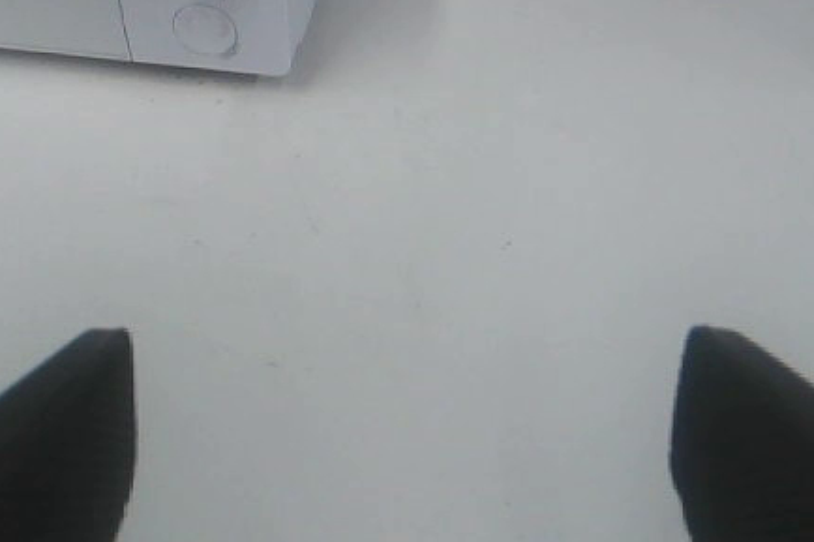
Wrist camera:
1. teleop check: sideways distance from claw to the round button near (203,27)? (in meters)
Left: 0.105 m.
2. Is the round button near (203,27) beyond where the jaws end up after a 0.6 m advance along their pointing direction? Return a boolean.
False
